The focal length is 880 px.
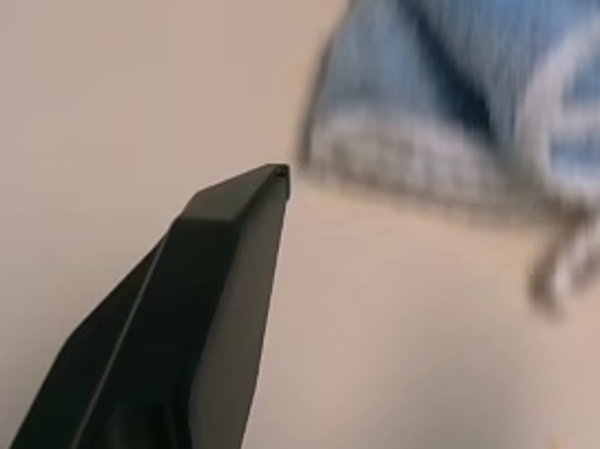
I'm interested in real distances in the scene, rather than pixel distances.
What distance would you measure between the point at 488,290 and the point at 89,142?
0.11 m

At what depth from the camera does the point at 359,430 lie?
0.697ft

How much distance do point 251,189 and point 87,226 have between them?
12.8 centimetres

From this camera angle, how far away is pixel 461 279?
0.23m

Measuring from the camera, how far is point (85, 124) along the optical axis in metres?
0.25

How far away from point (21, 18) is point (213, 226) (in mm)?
183

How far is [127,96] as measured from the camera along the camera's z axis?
251 mm

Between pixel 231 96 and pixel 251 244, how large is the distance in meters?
0.15

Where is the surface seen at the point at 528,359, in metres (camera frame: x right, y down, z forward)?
(0.058, 0.035, 0.221)

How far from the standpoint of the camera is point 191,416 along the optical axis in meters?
0.08

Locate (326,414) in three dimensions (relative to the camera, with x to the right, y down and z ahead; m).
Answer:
(0.007, 0.045, 0.215)

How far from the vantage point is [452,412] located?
214mm

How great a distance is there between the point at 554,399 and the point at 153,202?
0.11m

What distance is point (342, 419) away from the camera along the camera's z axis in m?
0.21

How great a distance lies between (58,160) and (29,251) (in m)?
0.03

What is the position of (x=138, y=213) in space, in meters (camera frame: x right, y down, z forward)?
(-0.040, -0.003, 0.235)

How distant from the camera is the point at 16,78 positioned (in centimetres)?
25.3

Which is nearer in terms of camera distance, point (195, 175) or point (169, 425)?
point (169, 425)

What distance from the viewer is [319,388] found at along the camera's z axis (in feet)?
0.71
